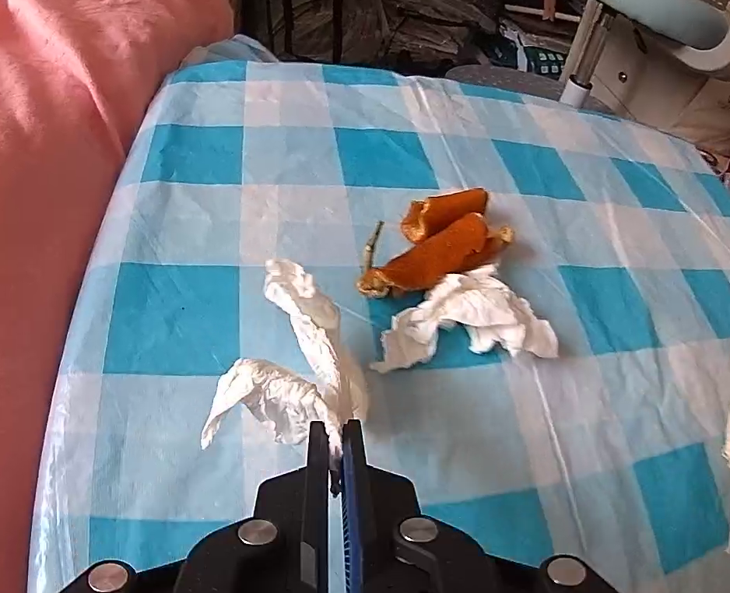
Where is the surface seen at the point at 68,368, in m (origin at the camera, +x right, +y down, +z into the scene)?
(-0.116, 0.028, 0.161)

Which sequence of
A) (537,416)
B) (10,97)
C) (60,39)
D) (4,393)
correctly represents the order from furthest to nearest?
(60,39) → (10,97) → (537,416) → (4,393)

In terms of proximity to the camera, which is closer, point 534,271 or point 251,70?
point 534,271

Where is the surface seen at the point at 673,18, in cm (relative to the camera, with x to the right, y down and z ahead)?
(42.5, -37.6, 46.6)

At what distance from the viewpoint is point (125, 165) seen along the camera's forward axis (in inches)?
9.45

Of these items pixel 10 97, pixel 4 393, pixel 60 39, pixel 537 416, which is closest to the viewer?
pixel 4 393

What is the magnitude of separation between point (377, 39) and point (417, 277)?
1189 mm

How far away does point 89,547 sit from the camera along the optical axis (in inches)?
4.85

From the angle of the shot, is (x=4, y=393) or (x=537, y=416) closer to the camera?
(x=4, y=393)

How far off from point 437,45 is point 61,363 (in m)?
1.302

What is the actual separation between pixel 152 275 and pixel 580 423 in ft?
0.649

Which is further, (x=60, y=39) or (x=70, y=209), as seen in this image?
(x=60, y=39)

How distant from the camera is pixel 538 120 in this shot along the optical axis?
341 millimetres

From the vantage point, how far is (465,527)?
6.06 inches

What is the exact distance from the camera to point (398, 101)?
0.317 metres

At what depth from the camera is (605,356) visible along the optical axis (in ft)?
0.698

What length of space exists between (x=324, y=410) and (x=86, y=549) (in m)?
0.095

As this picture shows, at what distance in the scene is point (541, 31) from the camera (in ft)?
3.873

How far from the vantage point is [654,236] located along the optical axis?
28.2 cm

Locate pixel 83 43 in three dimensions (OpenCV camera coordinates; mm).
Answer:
(-193, -183, 261)

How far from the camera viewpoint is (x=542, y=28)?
1185 mm

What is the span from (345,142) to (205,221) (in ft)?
0.339

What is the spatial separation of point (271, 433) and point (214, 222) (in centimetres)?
10.9
